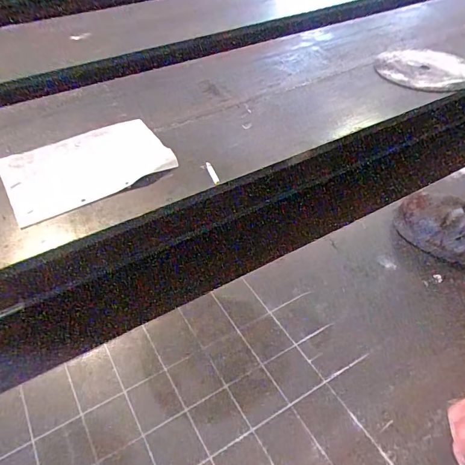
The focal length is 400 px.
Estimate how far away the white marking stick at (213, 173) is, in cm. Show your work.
Opposite edges: (206, 162), (218, 184)
True span ≈ 4.5 cm
Span in the image = √((218 − 206)² + (184 − 162)²) = 25 px
Depth = focal length × true span ÷ span in the image = 400 × 4.5 ÷ 25 = 72.0 cm
